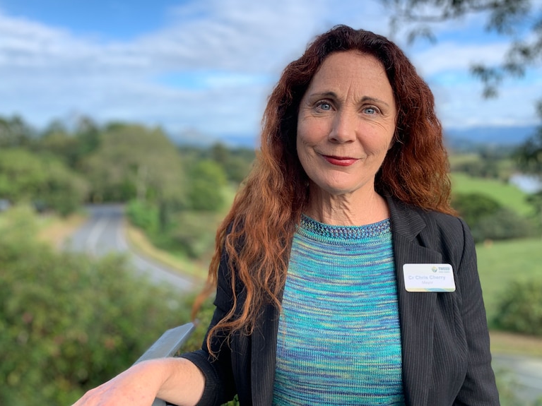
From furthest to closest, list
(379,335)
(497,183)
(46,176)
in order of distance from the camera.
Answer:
(46,176), (497,183), (379,335)

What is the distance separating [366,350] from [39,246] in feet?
16.8

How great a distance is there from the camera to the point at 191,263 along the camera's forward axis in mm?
22209

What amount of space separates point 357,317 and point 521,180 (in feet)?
24.5

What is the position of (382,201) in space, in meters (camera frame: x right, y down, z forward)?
(0.34, 0.00, 1.45)

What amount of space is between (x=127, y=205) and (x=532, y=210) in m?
25.8

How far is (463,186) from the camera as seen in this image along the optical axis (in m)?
9.54

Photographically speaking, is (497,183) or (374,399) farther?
(497,183)

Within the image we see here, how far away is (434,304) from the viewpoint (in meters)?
1.23

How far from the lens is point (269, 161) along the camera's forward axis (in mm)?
1430

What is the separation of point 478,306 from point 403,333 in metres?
0.23

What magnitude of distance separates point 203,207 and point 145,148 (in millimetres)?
5698

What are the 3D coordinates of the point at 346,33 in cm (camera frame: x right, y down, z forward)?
(20, -45, 127)

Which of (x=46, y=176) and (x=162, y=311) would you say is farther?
(x=46, y=176)

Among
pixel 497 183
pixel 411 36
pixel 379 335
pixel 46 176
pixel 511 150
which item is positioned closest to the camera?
pixel 379 335

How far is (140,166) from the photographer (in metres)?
30.2

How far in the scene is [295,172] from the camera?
58.0 inches

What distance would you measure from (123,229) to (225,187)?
737cm

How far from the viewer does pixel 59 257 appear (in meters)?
5.33

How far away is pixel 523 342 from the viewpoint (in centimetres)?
803

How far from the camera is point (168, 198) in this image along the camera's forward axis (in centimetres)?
2999

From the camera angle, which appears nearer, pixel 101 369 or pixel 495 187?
pixel 101 369

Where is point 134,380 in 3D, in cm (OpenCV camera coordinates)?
(-29, 38, 101)
